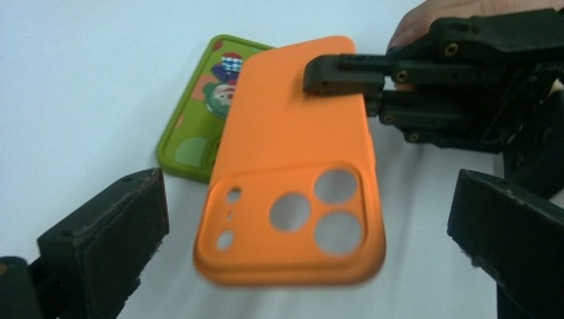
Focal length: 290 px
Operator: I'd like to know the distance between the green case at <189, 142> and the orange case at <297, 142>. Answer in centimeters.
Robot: Around 11.6 cm.
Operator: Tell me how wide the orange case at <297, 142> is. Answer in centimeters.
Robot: It measures about 6.9 cm.
